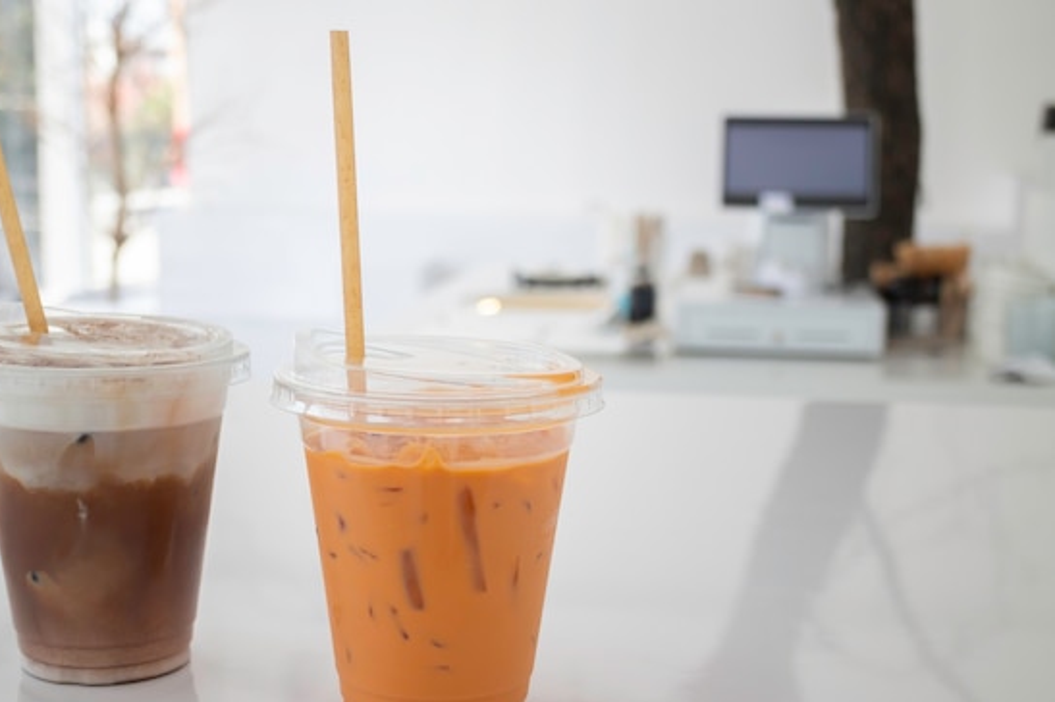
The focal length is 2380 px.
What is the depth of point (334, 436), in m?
0.741
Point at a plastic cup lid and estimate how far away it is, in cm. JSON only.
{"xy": [434, 384], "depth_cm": 74.2}
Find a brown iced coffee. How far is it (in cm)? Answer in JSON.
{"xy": [99, 481], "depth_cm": 77.0}
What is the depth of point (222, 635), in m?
0.846
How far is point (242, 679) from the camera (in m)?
0.799
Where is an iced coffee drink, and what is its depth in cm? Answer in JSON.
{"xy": [434, 519], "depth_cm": 73.0}
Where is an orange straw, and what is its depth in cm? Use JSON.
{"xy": [346, 193], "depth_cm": 74.7}
